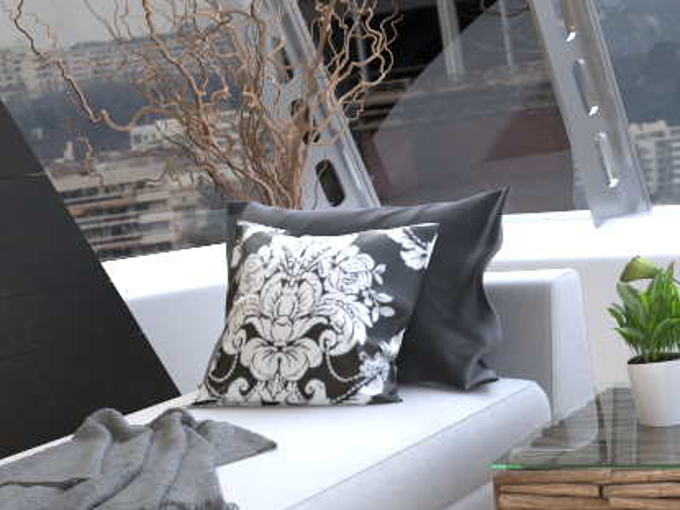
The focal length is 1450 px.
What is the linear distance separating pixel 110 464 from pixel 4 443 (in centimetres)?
170

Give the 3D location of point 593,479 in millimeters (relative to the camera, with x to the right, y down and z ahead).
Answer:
(537, 470, 3137)

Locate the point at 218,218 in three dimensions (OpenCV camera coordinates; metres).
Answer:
(-0.52, -0.16, 6.28)

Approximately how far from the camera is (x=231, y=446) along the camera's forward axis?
11.6 ft

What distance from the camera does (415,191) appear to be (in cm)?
636

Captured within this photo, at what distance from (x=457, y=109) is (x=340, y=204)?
0.82 metres

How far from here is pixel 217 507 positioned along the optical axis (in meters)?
2.99

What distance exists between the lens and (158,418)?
3801 millimetres

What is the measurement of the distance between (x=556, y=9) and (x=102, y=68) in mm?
1897

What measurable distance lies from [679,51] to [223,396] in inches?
88.4

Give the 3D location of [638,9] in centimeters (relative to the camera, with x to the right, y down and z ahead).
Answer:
(110, -90, 528)

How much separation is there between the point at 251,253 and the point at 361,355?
52 cm

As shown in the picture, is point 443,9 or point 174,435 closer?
point 174,435

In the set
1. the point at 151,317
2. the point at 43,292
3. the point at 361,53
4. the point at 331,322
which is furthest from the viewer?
the point at 361,53

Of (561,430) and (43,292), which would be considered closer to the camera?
(561,430)

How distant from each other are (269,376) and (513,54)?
7.25 feet

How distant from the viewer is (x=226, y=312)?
4293 millimetres

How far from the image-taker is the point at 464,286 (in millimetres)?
4140

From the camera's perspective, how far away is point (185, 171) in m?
6.20

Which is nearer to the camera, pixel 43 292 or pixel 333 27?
pixel 43 292

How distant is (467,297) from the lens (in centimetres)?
413

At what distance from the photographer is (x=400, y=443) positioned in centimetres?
358

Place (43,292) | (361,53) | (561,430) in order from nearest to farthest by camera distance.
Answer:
1. (561,430)
2. (43,292)
3. (361,53)
